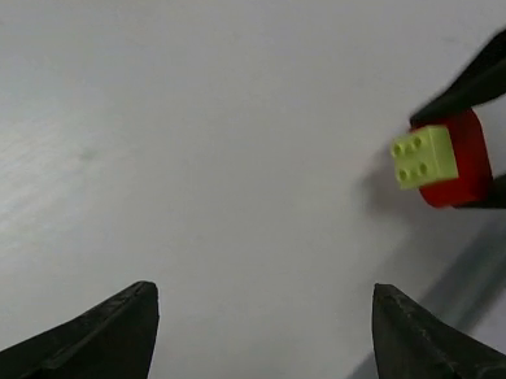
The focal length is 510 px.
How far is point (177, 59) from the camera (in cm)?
31.7
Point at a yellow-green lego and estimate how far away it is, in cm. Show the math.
Position in the image: (422, 153)
Edges: (395, 163), (452, 149)
Apparent size = √((452 - 395)² + (163 - 149)²) = 59 px
True size ≈ 3.6 cm
Depth = focal length × true size / apparent size = 510 × 3.6 / 59 = 31.1 cm
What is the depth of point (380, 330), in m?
0.133
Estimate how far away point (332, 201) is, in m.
0.356
